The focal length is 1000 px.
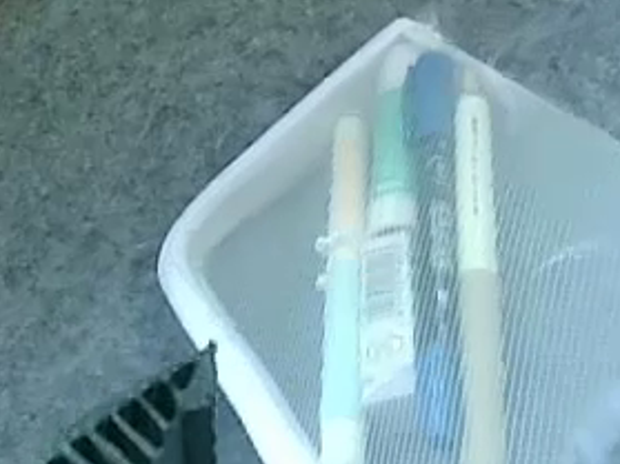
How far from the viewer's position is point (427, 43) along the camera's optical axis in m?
0.357

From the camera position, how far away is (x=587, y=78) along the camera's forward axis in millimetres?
345

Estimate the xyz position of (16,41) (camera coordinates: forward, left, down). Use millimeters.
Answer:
(395, 117, -76)

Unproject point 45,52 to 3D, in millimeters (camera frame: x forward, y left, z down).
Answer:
(390, 104, -71)

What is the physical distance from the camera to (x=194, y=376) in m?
0.119

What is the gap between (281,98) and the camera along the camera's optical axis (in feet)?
1.193

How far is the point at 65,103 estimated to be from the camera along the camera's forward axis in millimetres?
381

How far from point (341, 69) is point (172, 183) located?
7.3cm

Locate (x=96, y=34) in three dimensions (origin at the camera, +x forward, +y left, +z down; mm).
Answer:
(389, 84, -78)

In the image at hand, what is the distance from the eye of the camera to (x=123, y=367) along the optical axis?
1.118 ft

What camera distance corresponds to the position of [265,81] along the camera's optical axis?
368 mm

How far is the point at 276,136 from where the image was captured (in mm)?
354

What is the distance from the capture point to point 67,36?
391 mm
